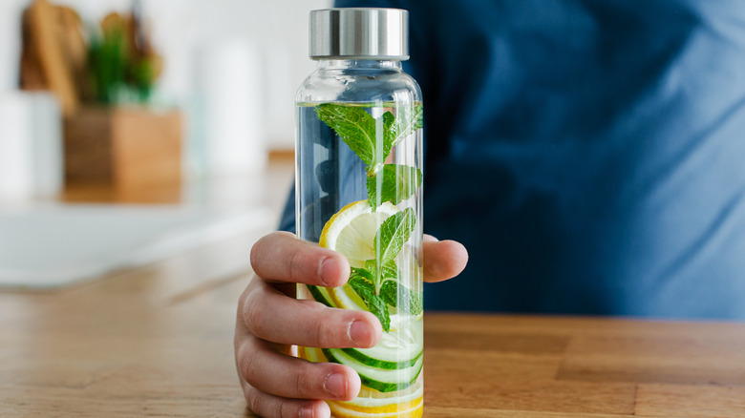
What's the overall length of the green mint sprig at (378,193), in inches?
Best guess, 4 in.
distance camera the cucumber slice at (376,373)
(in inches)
It's about 29 in away.
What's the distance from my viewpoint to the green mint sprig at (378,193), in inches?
29 in from the camera.
